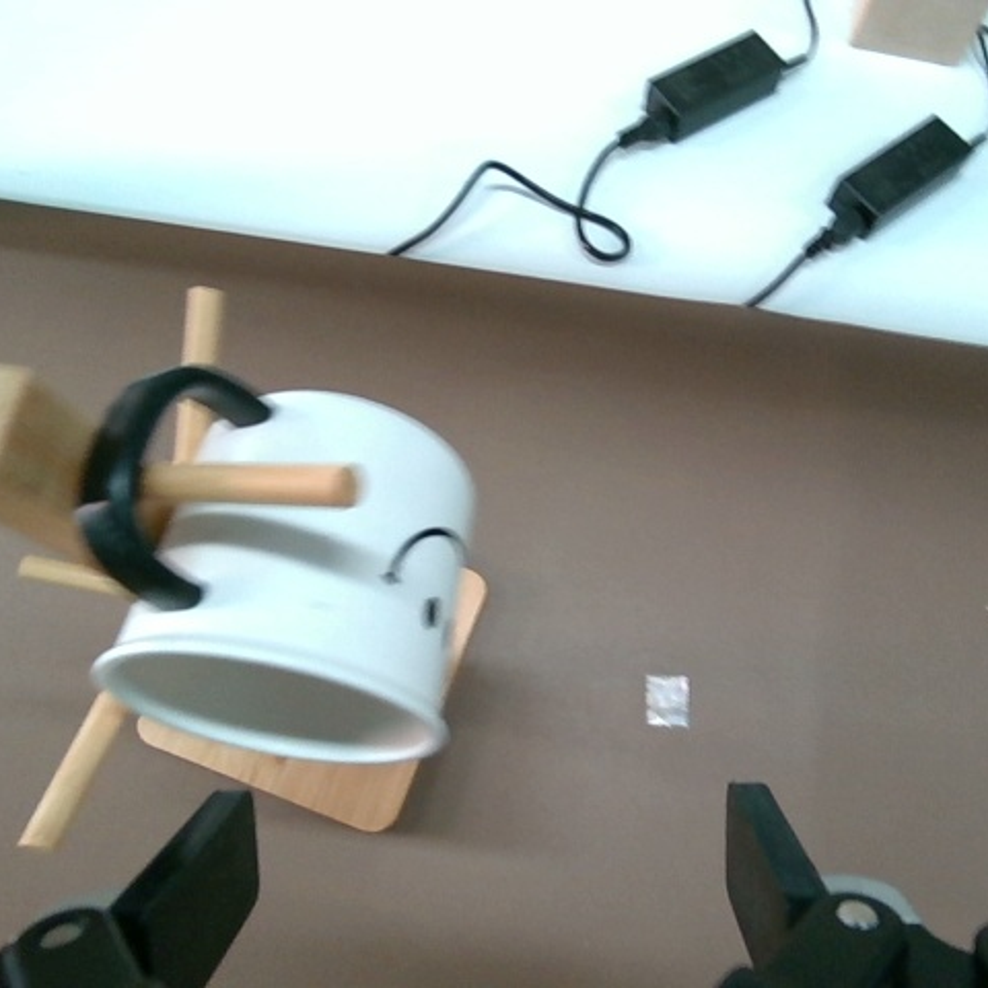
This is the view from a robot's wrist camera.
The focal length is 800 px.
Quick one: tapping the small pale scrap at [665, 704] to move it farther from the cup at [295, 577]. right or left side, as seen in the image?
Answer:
left
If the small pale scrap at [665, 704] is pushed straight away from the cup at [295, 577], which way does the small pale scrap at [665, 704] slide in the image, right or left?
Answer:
right
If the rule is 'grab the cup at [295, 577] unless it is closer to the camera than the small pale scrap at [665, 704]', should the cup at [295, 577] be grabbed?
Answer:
no
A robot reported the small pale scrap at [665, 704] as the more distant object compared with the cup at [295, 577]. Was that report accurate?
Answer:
yes
